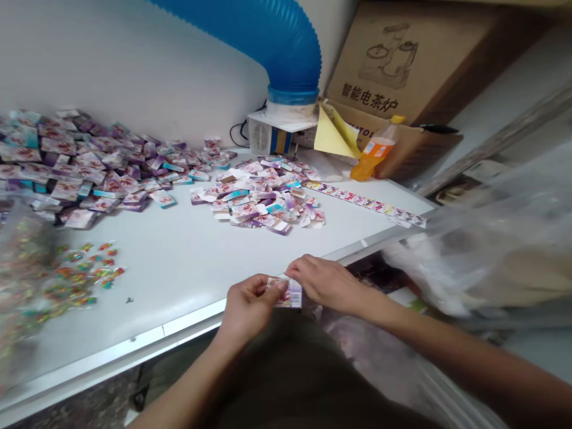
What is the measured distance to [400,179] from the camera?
2.938ft

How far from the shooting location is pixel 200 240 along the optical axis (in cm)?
43.7

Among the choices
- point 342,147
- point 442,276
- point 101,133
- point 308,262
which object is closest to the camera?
point 308,262

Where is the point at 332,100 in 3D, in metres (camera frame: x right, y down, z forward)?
(0.176, -0.582, 0.759)

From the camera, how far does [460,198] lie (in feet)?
1.917

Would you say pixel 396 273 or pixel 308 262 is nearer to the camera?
pixel 308 262

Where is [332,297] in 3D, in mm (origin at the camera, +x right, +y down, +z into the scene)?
(58, 140, 242)

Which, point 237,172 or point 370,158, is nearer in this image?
point 237,172

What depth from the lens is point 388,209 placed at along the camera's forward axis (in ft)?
1.974

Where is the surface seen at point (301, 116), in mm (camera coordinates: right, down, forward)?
(43, -389, 579)

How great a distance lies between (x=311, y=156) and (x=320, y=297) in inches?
27.91

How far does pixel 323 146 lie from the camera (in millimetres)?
638

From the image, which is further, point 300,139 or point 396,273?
point 396,273

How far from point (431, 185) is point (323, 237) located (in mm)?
460

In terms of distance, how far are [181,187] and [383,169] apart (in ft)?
2.292

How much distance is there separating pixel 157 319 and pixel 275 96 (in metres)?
0.749

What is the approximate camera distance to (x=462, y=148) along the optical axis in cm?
70.8

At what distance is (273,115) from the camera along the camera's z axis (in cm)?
59.2

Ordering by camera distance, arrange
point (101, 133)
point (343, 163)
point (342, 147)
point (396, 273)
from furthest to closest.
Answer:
point (396, 273) → point (343, 163) → point (342, 147) → point (101, 133)

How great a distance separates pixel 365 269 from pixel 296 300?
0.796m

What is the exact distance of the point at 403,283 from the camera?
100.9cm

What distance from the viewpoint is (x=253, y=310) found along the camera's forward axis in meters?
0.230

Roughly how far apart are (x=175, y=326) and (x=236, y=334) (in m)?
0.177
